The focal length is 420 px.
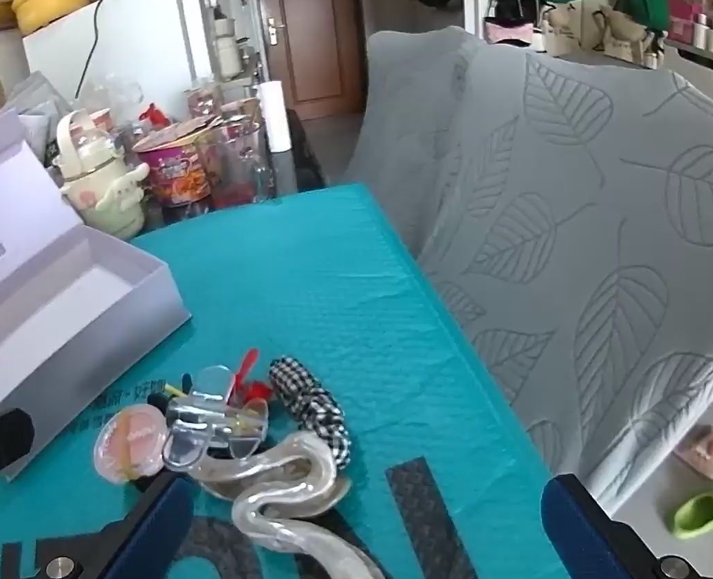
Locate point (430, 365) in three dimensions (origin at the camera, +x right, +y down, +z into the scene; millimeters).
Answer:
(49, 50, 276)

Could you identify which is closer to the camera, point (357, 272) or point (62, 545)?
point (62, 545)

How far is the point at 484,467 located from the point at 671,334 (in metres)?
0.189

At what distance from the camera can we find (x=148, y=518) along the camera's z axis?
7.4 centimetres

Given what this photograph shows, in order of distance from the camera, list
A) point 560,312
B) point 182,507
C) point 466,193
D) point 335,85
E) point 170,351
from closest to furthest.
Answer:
point 182,507 → point 170,351 → point 560,312 → point 466,193 → point 335,85

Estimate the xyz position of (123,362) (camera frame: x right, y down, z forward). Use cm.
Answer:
(-19.2, 5.4, 30.7)

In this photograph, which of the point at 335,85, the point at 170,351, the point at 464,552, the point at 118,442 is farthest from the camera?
the point at 335,85

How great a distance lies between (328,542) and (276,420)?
108 mm

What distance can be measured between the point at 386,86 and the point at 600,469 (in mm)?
842

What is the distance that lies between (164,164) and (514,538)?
59.2 cm

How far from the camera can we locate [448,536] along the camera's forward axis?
7.27 inches

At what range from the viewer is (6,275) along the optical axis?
14.32 inches

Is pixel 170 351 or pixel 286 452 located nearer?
pixel 286 452

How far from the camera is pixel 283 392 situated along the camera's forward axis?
0.257m

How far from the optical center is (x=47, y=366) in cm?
24.8

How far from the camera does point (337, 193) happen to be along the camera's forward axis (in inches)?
18.77

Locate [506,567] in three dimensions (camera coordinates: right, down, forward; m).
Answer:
(0.074, 0.133, 0.164)

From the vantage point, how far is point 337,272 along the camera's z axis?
1.224 feet

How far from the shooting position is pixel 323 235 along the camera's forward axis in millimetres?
420

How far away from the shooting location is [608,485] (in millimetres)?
296

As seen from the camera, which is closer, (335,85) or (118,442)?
(118,442)

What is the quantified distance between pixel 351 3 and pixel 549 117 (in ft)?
12.266

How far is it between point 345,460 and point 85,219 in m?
0.452
